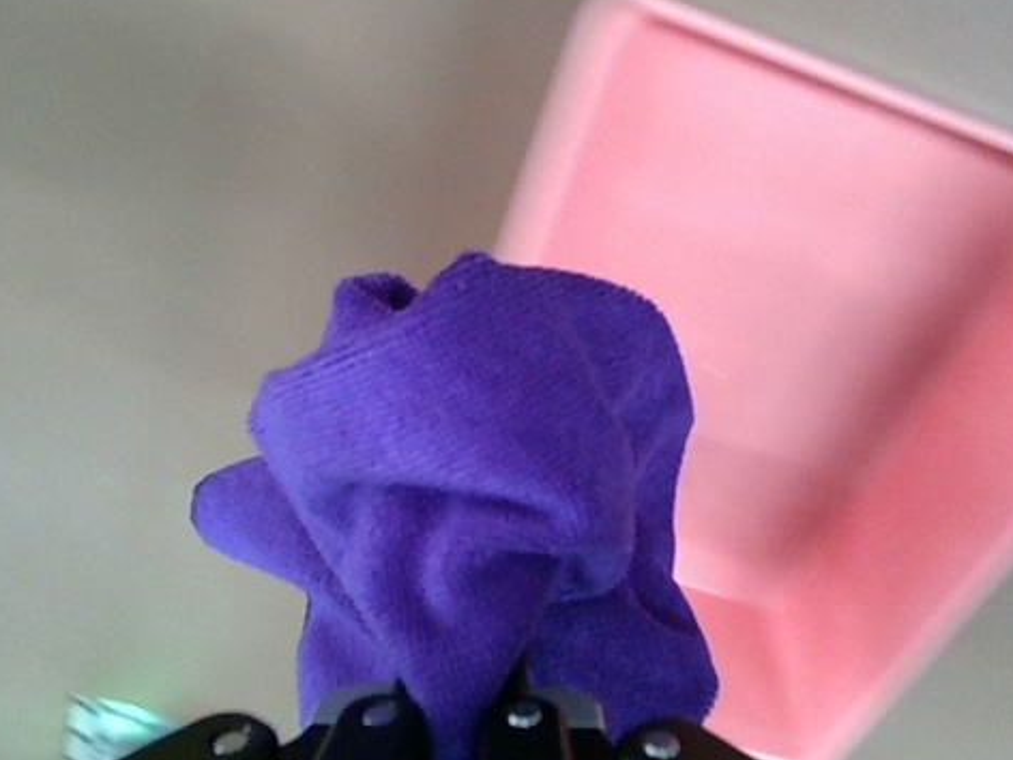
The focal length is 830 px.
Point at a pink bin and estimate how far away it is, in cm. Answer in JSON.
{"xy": [928, 314], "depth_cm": 40.3}
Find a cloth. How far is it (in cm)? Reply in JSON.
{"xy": [462, 477], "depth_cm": 13.7}
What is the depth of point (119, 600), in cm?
54.3
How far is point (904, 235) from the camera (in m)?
0.383
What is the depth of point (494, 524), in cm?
13.8
